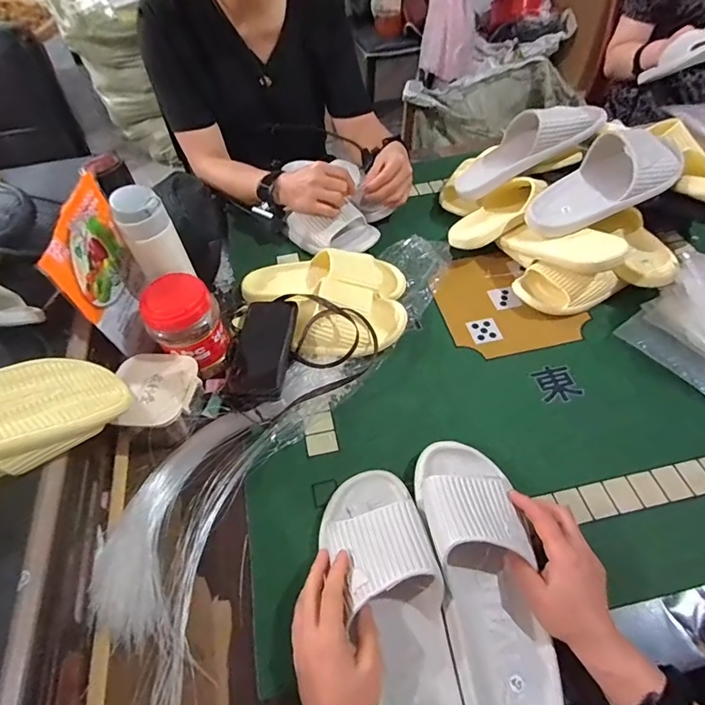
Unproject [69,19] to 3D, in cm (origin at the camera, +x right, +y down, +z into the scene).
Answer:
(-114.0, -134.2, 180.5)

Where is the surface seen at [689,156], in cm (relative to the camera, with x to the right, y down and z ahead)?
(53.7, -31.3, 71.5)

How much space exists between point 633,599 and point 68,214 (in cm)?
75.8

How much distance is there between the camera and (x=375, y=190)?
2.604ft

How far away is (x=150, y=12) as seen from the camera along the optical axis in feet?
2.701

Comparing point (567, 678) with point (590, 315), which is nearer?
point (567, 678)

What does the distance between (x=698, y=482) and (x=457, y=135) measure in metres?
0.958

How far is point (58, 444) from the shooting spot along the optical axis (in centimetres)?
46.7

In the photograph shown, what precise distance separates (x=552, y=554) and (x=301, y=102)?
3.220ft

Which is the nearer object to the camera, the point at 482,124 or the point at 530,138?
the point at 530,138

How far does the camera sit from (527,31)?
2.209m

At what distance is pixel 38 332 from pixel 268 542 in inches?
14.82

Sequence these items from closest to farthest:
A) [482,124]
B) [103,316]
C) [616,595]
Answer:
[616,595] → [103,316] → [482,124]

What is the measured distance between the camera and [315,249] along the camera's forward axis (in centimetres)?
80.8

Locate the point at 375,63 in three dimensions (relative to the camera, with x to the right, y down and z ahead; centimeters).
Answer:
(10.7, -132.3, 205.3)

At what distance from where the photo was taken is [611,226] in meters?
0.810

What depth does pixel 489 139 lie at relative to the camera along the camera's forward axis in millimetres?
1107

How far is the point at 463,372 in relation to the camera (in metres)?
0.643

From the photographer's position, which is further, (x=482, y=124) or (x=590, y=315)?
(x=482, y=124)

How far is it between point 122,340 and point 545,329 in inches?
23.93

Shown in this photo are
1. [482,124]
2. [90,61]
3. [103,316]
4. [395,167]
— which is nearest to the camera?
[103,316]

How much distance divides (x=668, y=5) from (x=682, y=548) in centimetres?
138.4

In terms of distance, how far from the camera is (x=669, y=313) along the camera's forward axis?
0.619 m
